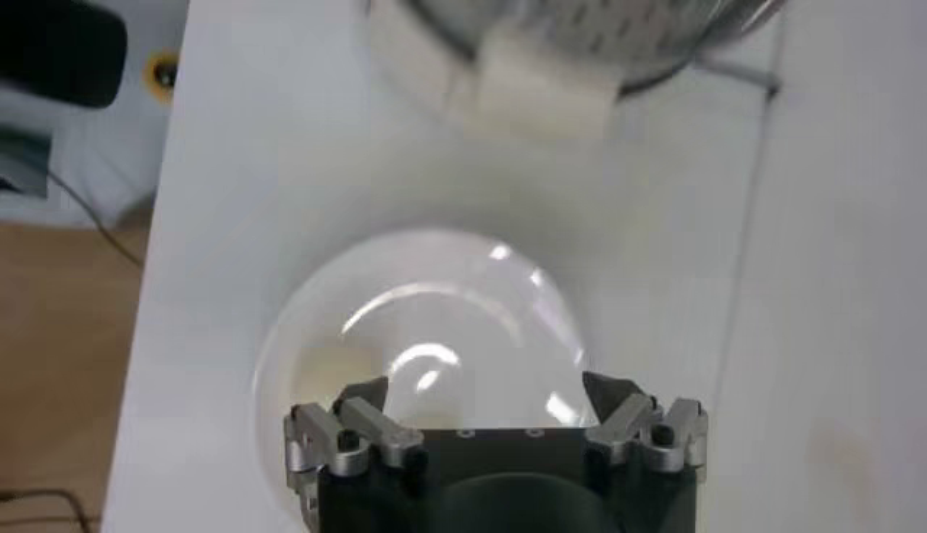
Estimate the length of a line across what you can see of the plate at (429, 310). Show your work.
True size ≈ 29.3 cm
Edges: (254, 405), (565, 304)
Size in the image = √((565 - 254)² + (405 - 304)²) = 327 px
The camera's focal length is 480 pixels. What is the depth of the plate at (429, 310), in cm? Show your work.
Distance = focal length · true size / size in the image = 480 · 29.3 / 327 = 43.0 cm
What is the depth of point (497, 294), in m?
0.46
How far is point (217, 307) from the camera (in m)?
0.41
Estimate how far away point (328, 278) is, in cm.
41.6
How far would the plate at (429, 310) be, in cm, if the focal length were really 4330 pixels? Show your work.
Distance = focal length · true size / size in the image = 4330 · 29.3 / 327 = 388.0 cm
